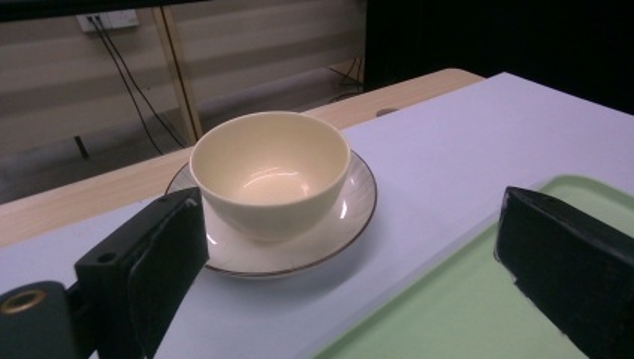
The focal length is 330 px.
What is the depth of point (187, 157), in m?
0.40
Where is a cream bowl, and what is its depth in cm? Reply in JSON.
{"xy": [269, 160], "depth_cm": 30.8}
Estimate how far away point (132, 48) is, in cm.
116.7
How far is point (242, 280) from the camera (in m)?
0.24
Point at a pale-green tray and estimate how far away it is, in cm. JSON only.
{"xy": [461, 316], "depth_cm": 21.8}
